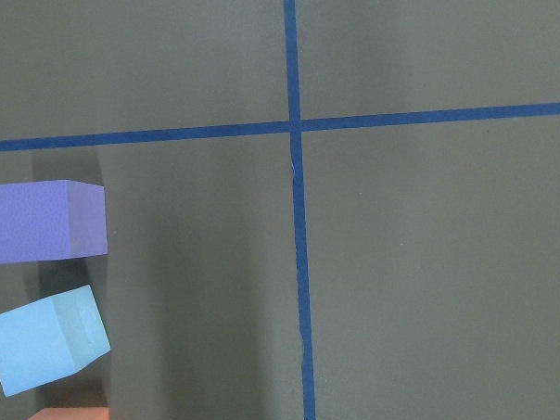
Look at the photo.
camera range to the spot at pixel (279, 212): 37.8 cm
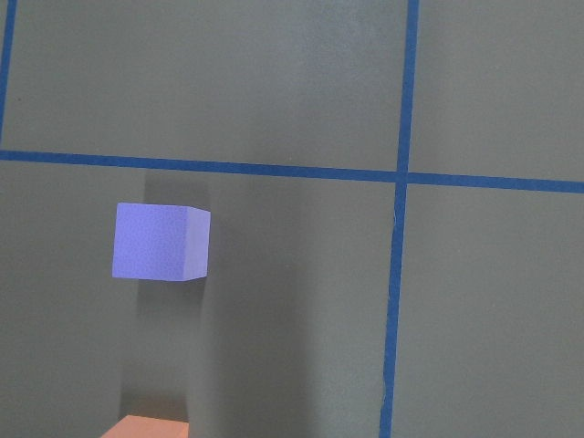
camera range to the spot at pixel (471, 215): 37.8 cm
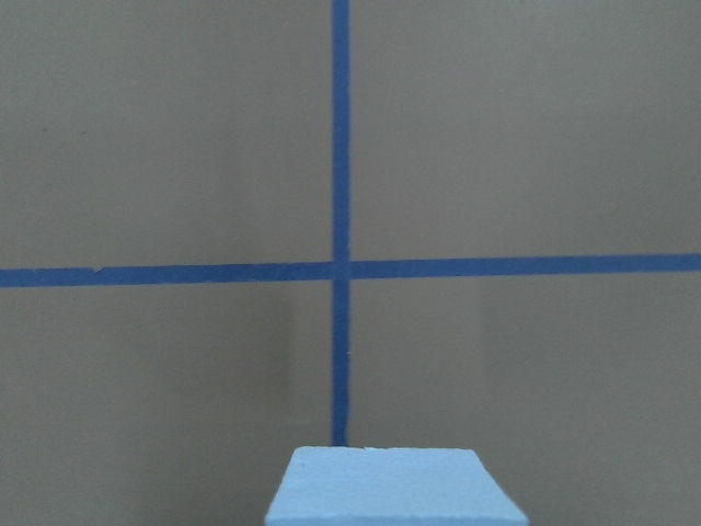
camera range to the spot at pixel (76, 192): 27.9 cm
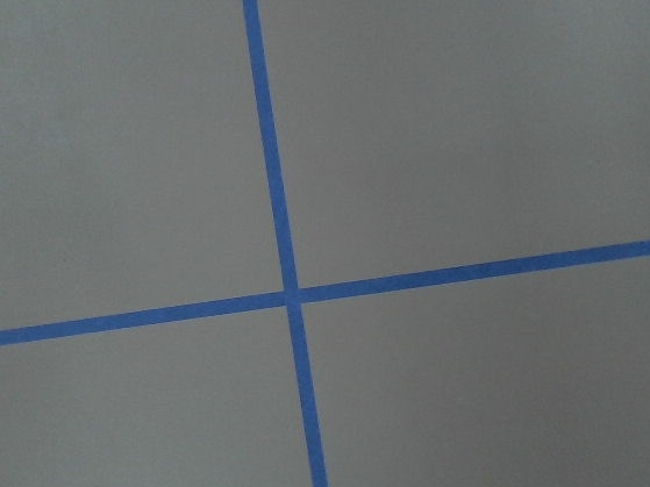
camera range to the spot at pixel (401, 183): 36.4 cm
